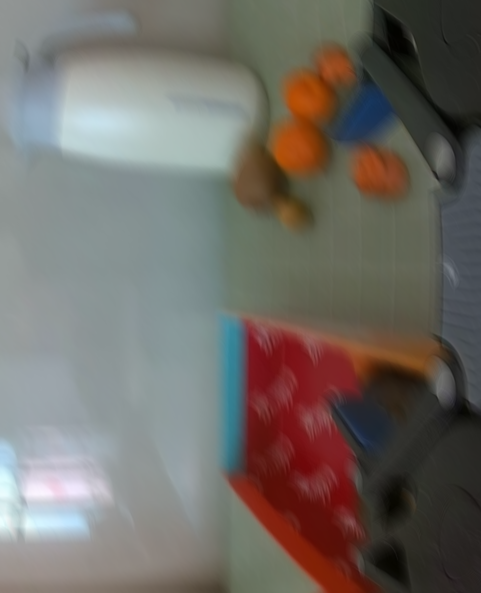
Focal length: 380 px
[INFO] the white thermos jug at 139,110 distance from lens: 318 mm
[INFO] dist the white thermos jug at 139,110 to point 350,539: 405 mm
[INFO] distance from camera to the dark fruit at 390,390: 183 mm
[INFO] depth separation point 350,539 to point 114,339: 222 mm
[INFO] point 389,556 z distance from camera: 77 mm
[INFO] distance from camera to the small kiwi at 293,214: 294 mm
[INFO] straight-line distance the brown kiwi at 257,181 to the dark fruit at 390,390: 213 mm
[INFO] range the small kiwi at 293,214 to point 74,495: 475 mm
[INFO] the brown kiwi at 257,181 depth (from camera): 321 mm
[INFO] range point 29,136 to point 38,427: 354 mm
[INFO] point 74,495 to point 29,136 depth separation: 148 mm
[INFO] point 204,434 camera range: 517 mm
